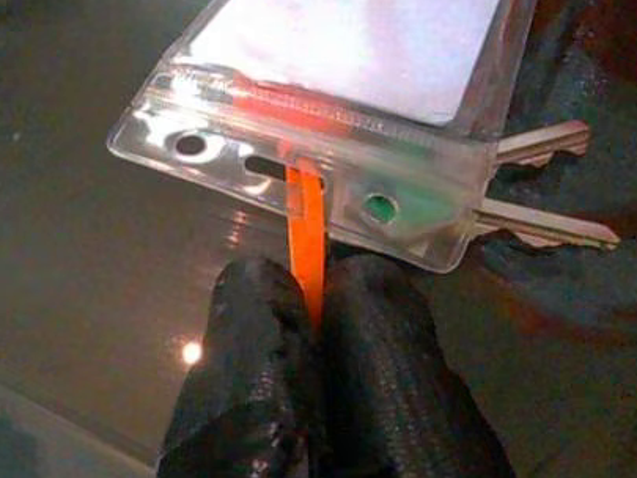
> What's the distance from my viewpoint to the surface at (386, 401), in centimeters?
6.6
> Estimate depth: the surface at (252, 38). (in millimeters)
130
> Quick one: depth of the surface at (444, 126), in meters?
0.120
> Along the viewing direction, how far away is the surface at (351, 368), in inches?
2.8
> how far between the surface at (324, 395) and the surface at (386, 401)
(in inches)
0.3
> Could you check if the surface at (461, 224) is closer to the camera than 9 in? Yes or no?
yes
